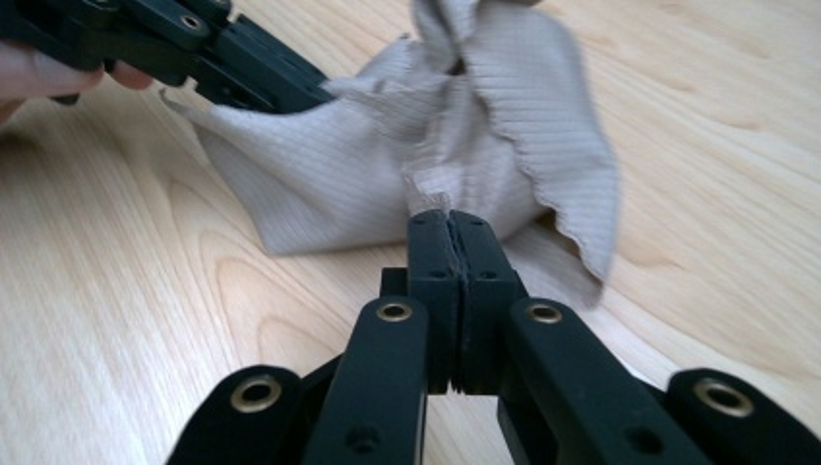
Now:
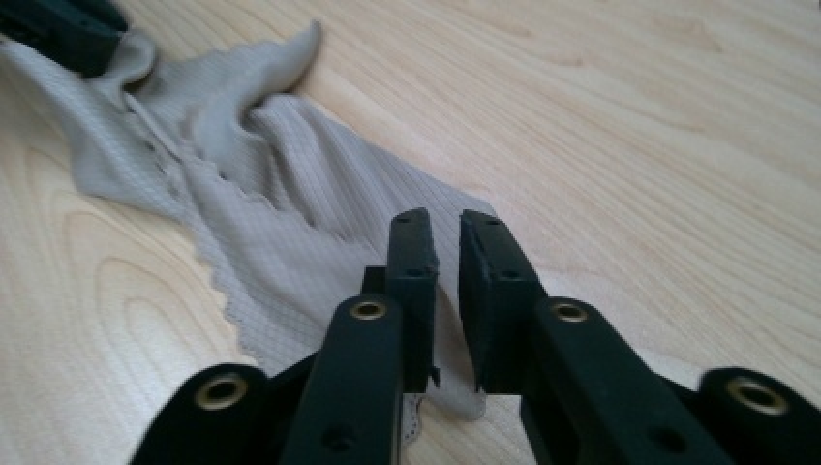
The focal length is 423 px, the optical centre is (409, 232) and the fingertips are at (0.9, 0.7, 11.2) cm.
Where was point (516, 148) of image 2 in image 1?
[703, 221]
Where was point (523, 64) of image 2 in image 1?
[692, 124]
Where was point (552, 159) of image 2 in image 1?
[746, 237]
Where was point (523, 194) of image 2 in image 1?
[722, 276]
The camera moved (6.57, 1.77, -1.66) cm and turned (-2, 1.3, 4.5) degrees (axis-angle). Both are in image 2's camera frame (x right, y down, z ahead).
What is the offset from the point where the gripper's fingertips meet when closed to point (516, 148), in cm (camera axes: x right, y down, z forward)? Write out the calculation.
Same point in image 1: (703, 221)
Lens distortion: small
Corrected for the turn = (703, 221) rotated by (2, -1.3, -4.5) degrees = (687, 184)
Disparity in x = 687 - 516 = 171 px
Pixels from centre = 687 - 409 = 278 px
Depth = (focal length · move right - pixels from centre · move ahead) / disparity = (423 · 6.57 - 278 · (-1.66)) / 171 = (2779.11 - (-461.48)) / 171 = 3240.59 / 171 = 19.0 cm
Right of the camera = (x - centre x) · depth / focal length = (516 - 409) · 19.0 / 423 = 4.8 cm
Down from the camera = (y - centre y) · depth / focal length = (148 - 232) · 19.0 / 423 = -3.8 cm
Offset = (right, down, depth) - fingertips = (4.8, -3.8, 19.0) - (0.9, 0.7, 11.2) = (3.9, -4.5, 7.8) cm
Between the fingers? no
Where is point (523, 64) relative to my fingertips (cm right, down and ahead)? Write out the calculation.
Same point in image 1: (692, 124)
Lens distortion: small
Corrected for the turn = (692, 124) rotated by (2, -1.3, -4.5) degrees = (671, 88)
Disparity in x = 671 - 523 = 148 px
Pixels from centre = 671 - 409 = 262 px
Depth = (focal length · move right - pixels from centre · move ahead) / disparity = (423 · 6.57 - 262 · (-1.66)) / 148 = (2779.11 - (-434.92)) / 148 = 3214.03 / 148 = 21.7 cm
Right of the camera = (x - centre x) · depth / focal length = (523 - 409) · 21.7 / 423 = 5.8 cm
Down from the camera = (y - centre y) · depth / focal length = (64 - 232) · 21.7 / 423 = -8.6 cm
Offset = (right, down, depth) - fingertips = (5.8, -8.6, 21.7) - (0.9, 0.7, 11.2) = (4.9, -9.3, 10.5) cm
Between the fingers? no
